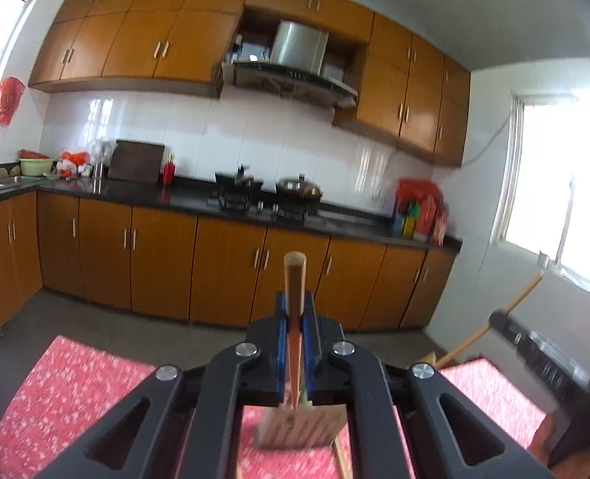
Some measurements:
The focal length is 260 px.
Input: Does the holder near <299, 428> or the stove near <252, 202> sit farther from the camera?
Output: the stove
